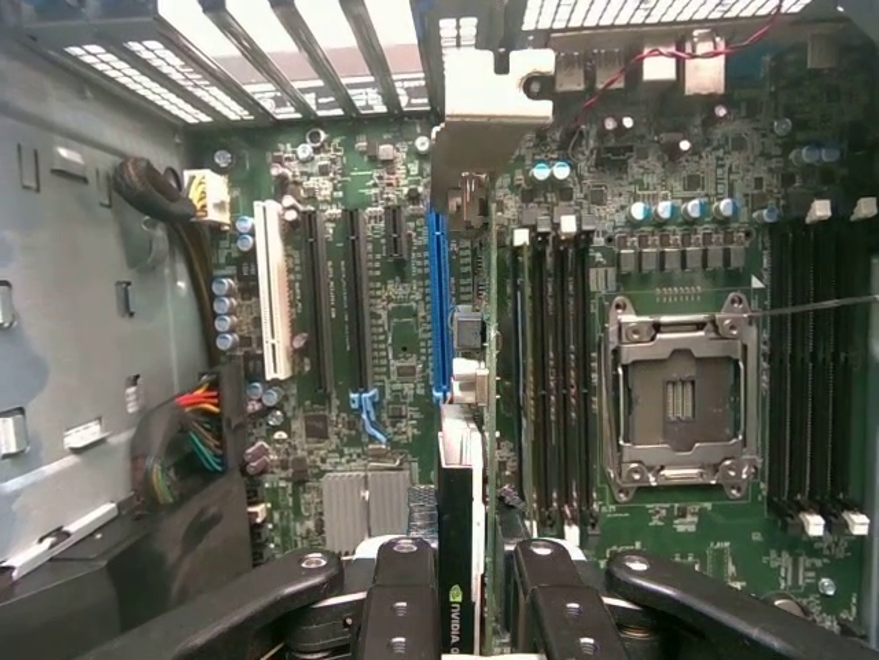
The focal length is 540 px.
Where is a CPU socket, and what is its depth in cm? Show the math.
Position in the image: (681, 381)
Endpoints: (679, 316), (681, 485)
Size in the image = √((681 − 679)² + (485 − 316)²) = 169 px
Real size ≈ 8.4 cm
Distance = focal length × real size ÷ size in the image = 540 × 8.4 ÷ 169 = 26.8 cm
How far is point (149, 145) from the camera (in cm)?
23.5
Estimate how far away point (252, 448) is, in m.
0.273
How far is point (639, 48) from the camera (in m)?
0.233
